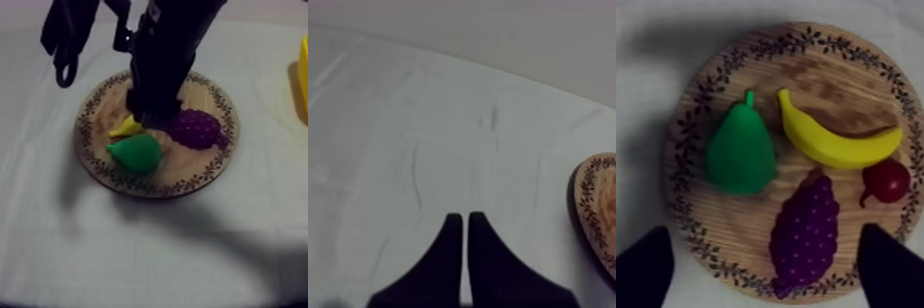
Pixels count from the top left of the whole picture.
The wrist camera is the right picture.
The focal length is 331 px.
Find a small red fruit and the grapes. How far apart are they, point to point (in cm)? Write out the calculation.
Small red fruit: pixel (888, 182), depth ≈ 33.1 cm
Grapes: pixel (806, 230), depth ≈ 30.4 cm
Gap across the image ≈ 9.8 cm
Depth gap = 33.1 - 30.4 = 2.7 cm
Total distance = √(gap across the image² + depth gap²) = √(9.8² + 2.7²) = 10.2 cm
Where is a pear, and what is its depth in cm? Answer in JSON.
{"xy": [741, 153], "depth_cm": 27.7}
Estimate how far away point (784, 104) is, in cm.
31.8
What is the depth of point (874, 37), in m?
0.351
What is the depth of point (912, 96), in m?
0.364
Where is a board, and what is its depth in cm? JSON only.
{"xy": [823, 39], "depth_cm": 33.0}
